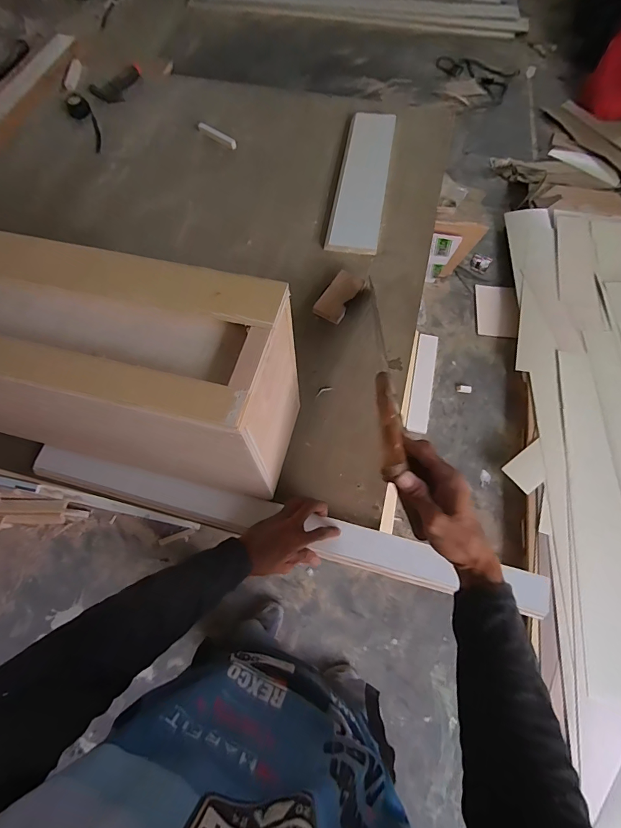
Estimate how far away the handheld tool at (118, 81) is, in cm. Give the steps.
Edge pixels: (91, 94), (140, 69)
True size parallel to the image plane ≈ 15.3 cm
Apparent size = sqrt((140 - 91)^2 + (94 - 69)^2) = 55 px
Focal length ≈ 390 px
Depth = focal length * true size / apparent size = 390 * 15.3 / 55 = 108.5 cm
